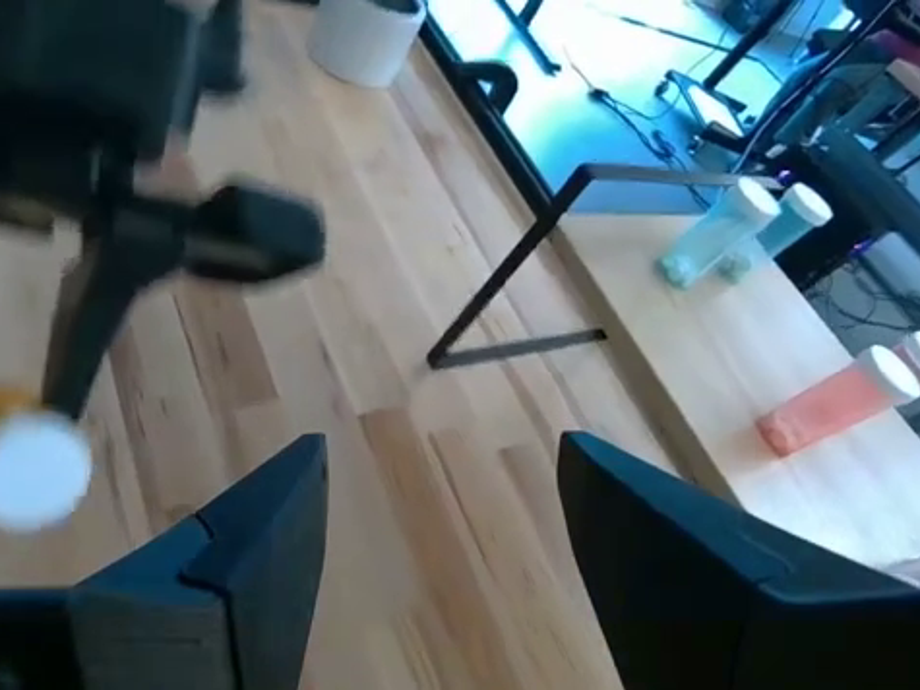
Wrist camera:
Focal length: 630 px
To line the hand up with the white cap located at 35,456, how far left or right, and how far up or down? Report lengths in cm. Just the number. Count right and down as positive.
Answer: (-9.2, 1.6)
How far apart are the jaw tips and the pink bottle located at 874,386? Report lengths in cm. Just the number.
Answer: 24.6
Report the distance the white cap located at 35,456 lies ahead of the fingertips along the gripper's heading. Report lengths in cm. Just the number.
Answer: 2.8
